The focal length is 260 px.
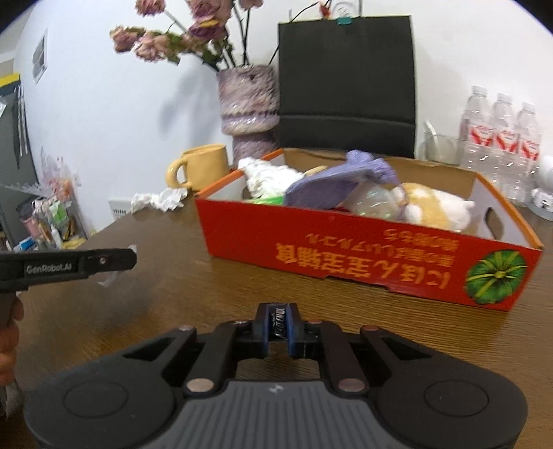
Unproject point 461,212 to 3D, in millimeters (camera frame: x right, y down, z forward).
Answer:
(227, -44, 256)

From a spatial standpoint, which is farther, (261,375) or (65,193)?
(65,193)

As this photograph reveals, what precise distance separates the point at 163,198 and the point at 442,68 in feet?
2.018

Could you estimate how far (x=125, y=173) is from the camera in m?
0.912

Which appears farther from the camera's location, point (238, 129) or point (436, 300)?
point (238, 129)

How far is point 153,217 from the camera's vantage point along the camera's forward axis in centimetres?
40.4

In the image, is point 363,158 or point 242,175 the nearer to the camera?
point 363,158

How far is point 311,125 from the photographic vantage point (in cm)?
43.3

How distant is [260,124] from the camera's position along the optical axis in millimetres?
473

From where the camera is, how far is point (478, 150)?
0.355 metres

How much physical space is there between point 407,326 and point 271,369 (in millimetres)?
109

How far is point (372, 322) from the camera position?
0.606 ft

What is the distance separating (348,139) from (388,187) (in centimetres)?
20.2

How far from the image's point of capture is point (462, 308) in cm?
17.9

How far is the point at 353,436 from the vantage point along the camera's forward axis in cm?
3.8

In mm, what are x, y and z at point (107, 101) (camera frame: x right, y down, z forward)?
(-689, -602, 749)

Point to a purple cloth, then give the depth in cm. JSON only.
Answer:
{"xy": [332, 183], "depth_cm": 21.9}

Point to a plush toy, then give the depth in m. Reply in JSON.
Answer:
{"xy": [432, 206], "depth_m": 0.233}

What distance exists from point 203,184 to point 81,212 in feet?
4.650
